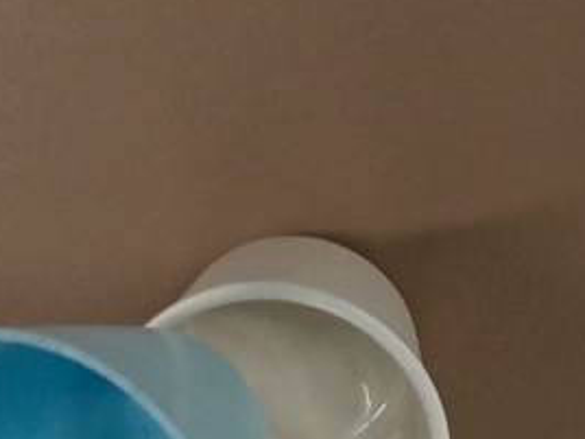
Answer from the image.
How much farther the spot at pixel (420, 202) is than the spot at pixel (177, 361) from the camera: 13.9cm.
The camera is separated from the cream cylindrical mug at (343, 402) by 29.9cm.
Along the camera's viewing axis, the spot at pixel (335, 252) is 27.4cm out.
The spot at pixel (173, 158) sits deeper in the scene than the spot at pixel (125, 381), by 17.0cm.
The camera sees the spot at pixel (483, 357) at a depth of 29.7cm.
The camera's distance to the spot at pixel (46, 40) comes out to 29.1cm.
A straight line from the spot at pixel (173, 158) to the cream cylindrical mug at (343, 402) would be 10.4cm long.
